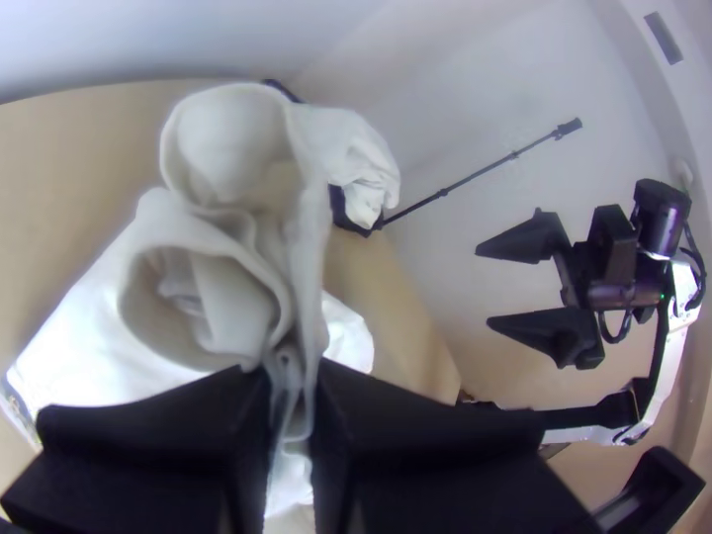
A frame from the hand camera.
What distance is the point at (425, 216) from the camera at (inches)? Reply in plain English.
The camera is separated from the point at (425, 216) by 67.8 inches.
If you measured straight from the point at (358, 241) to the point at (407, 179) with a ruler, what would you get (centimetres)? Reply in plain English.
The estimated distance from the point at (407, 179) to the point at (358, 241) is 127.3 centimetres.
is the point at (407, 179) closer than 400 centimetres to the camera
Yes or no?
yes
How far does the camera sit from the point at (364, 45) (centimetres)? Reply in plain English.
The camera sees the point at (364, 45) at a depth of 91.3 centimetres.
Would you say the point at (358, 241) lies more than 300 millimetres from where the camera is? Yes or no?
yes
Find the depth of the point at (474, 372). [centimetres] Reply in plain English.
The depth of the point at (474, 372) is 206.5 centimetres.
